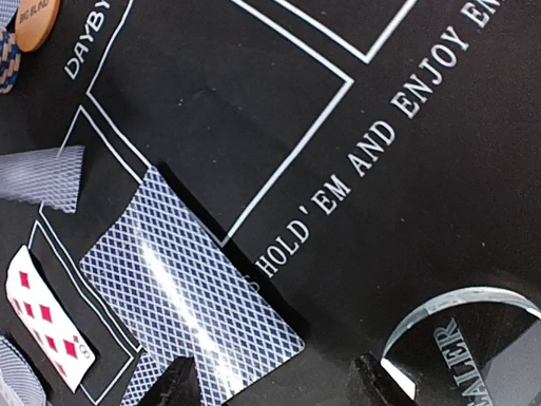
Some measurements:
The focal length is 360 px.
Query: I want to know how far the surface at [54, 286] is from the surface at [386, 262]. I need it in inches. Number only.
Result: 7.0
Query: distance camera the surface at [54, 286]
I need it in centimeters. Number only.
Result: 17.7
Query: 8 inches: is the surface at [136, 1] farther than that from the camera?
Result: no
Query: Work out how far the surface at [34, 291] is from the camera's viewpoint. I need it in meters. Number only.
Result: 0.180
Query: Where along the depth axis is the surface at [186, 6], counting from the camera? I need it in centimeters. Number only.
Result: 11.5
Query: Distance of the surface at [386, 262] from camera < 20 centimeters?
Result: yes
